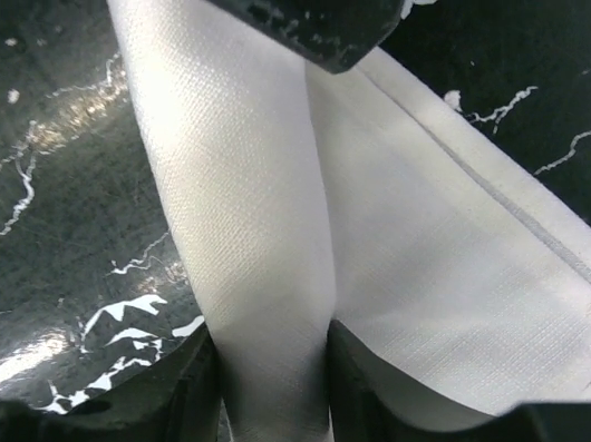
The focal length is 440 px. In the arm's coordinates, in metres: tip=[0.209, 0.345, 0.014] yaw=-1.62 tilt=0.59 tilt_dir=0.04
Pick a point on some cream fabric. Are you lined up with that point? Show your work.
Cream fabric: pixel (326, 197)
Going straight down, the gripper lands at: (274, 328)
Error right in the image: about 0.016 m
Error up in the image: about 0.045 m
Image right, in the arm's axes = (cos(yaw), sin(yaw)) = (cos(-1.62), sin(-1.62)) = (-0.049, -0.999)
Image up, in the arm's axes = (-sin(yaw), cos(yaw)) = (0.999, -0.049)
Move = error right * image right + error up * image up = 0.016 * (-0.049, -0.999) + 0.045 * (0.999, -0.049) = (0.044, -0.018) m
Target = tip + move = (0.209, 0.345) + (0.044, -0.018) = (0.253, 0.327) m
Distance to move = sqrt(0.044^2 + (-0.018)^2) = 0.048 m
Lined up (within 0.02 m)? 0.048 >= 0.02, so no
